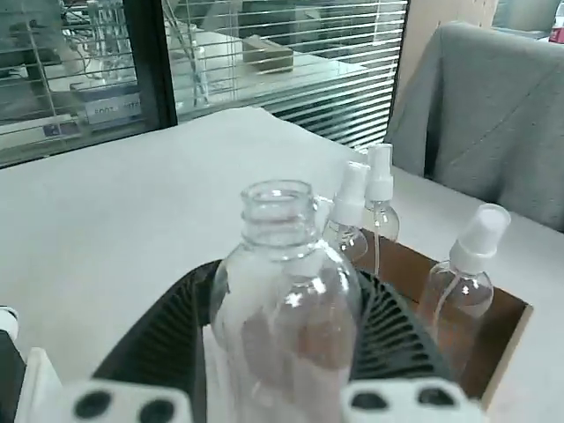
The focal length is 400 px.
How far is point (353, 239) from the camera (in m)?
0.313
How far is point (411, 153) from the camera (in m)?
0.649
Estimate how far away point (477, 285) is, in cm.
26.3
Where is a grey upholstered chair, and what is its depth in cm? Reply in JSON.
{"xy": [493, 115], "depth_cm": 52.5}
